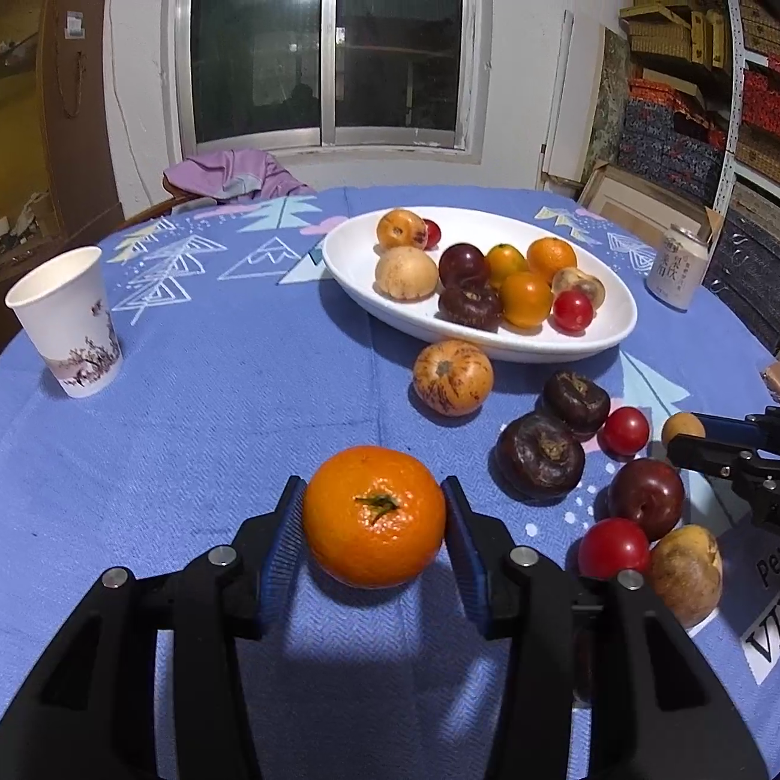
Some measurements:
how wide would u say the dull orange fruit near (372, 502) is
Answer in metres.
0.042m
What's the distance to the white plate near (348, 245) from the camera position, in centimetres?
29.5cm
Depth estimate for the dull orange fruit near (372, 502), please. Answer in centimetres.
9.8cm
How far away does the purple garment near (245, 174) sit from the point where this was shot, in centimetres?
85.2cm
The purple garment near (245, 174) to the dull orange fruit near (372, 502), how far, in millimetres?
1050mm
